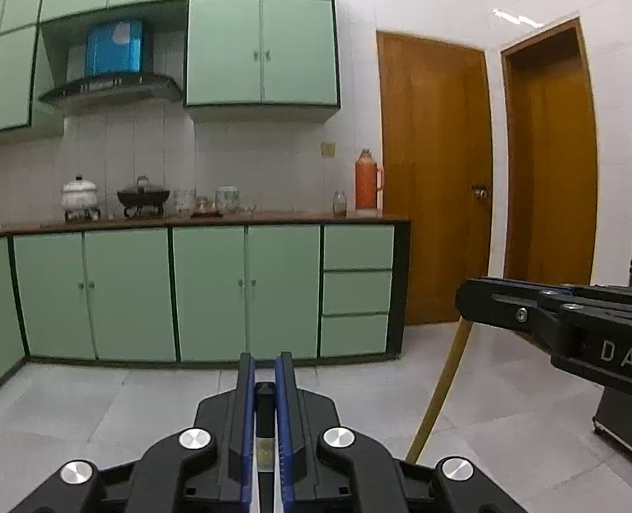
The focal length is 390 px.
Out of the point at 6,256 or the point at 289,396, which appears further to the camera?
the point at 6,256

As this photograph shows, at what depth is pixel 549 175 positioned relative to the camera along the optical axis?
7.345 feet

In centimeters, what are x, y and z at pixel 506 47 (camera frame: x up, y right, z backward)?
(150.5, 144.3, -225.5)

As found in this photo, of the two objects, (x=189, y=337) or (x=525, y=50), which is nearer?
(x=189, y=337)

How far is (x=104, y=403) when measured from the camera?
4.741 ft

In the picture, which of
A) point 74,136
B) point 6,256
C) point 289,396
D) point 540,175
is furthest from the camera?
point 540,175

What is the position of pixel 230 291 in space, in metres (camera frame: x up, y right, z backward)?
(-0.171, -0.413, -1.834)

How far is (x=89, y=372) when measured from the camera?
1706 mm

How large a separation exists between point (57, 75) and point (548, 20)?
3114 millimetres

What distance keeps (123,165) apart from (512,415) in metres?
2.533

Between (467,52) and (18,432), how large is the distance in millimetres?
3486

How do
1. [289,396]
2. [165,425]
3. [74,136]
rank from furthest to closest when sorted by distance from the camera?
[74,136] > [165,425] > [289,396]

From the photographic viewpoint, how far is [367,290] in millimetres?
1952

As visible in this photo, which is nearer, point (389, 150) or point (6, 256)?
point (6, 256)

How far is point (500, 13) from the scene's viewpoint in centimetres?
220.4

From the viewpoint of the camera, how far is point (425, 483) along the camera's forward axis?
72mm

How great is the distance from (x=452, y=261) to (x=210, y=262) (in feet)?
5.601

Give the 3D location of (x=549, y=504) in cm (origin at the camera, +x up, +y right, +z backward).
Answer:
(-80.0, 81.8, -89.8)

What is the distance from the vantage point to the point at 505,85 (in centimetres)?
233.7

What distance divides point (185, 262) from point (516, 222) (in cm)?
222.3

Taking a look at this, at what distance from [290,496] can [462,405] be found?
1781 millimetres

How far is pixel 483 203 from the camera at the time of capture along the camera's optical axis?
260.5 cm

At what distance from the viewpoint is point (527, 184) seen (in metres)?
2.455
